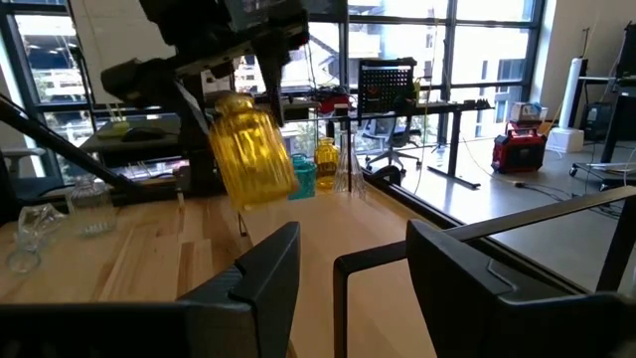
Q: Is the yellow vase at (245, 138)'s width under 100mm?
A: Yes
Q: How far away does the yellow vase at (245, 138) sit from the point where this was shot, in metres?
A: 0.270m
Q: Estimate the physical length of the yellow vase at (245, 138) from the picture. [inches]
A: 3.9in
